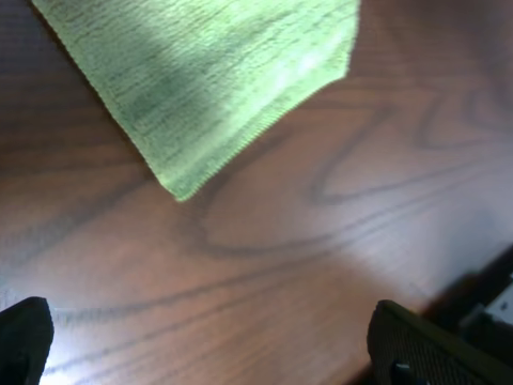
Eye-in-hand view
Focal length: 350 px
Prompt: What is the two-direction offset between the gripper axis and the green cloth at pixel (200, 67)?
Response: left: 3 mm, then up: 51 mm

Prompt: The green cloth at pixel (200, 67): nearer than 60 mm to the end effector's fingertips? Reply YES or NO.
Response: NO

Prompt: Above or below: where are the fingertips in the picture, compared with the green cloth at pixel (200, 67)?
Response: below

